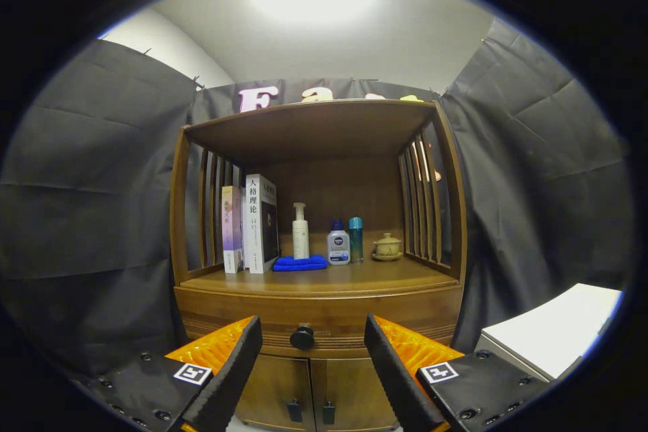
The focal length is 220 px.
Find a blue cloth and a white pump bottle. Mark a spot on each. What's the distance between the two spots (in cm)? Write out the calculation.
Blue cloth: at (286, 264), depth ≈ 52.2 cm
White pump bottle: at (300, 225), depth ≈ 59.5 cm
Offset in the image plane ≈ 11.4 cm
Depth offset = 59.5 − 52.2 = 7.3 cm
Distance = √(offset in the image plane² + depth offset²) = √(11.4² + 7.3²) = 13.5 cm
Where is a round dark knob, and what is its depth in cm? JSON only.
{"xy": [303, 335], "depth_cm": 31.2}
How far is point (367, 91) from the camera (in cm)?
138.7
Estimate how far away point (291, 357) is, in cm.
32.8
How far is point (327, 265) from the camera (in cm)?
53.4
